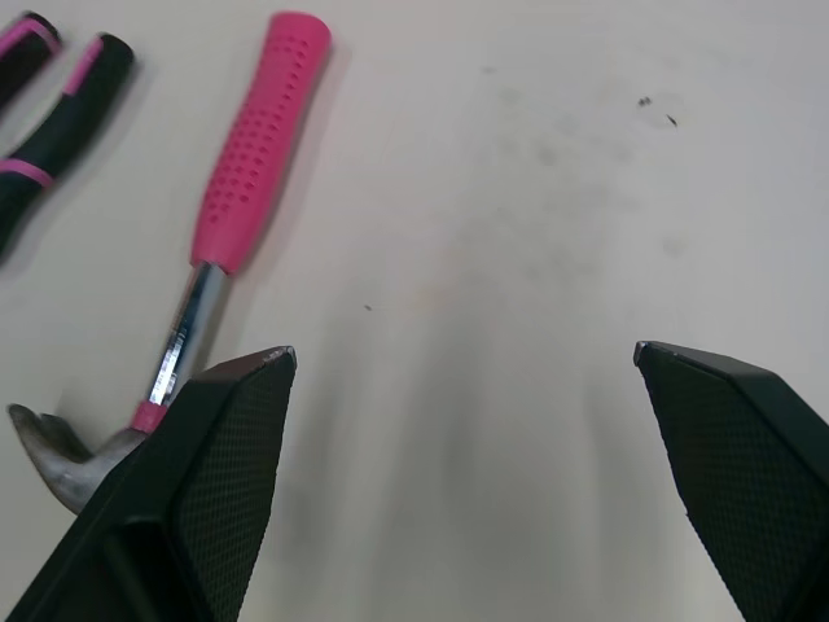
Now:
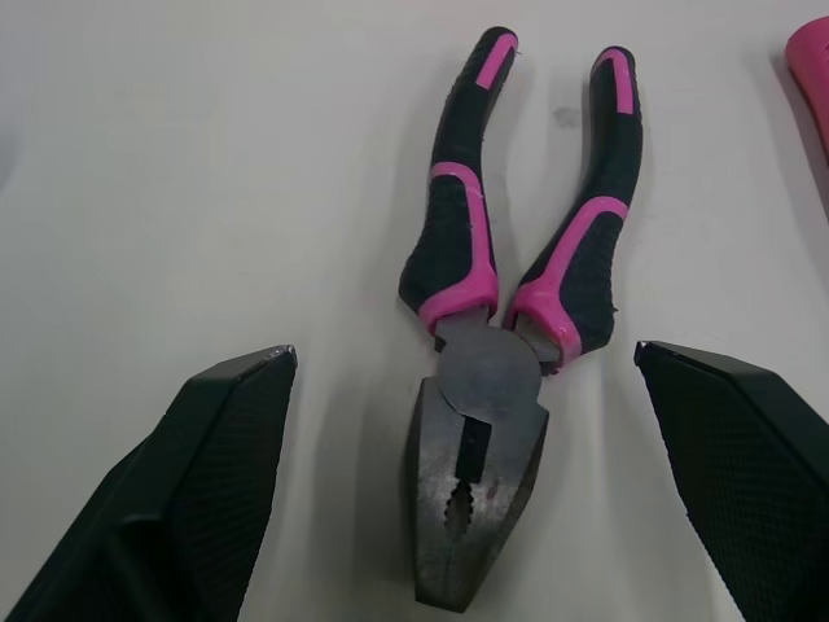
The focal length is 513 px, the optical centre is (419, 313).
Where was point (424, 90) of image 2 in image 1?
out of view
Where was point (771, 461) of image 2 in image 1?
on the gripper
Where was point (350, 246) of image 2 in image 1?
out of view
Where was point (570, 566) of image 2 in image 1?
out of view
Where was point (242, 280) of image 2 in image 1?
out of view
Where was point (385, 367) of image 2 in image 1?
out of view
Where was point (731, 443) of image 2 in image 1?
on the gripper
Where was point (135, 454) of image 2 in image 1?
on the gripper
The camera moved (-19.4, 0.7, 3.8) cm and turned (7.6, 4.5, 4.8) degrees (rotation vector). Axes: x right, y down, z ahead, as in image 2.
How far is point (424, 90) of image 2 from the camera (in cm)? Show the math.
In image 1: out of view, so can't triangulate
Depth by eye ≈ 15.9 cm
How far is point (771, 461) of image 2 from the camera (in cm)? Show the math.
In image 1: it moves with the camera, so can't triangulate
Depth by eye ≈ 6.3 cm
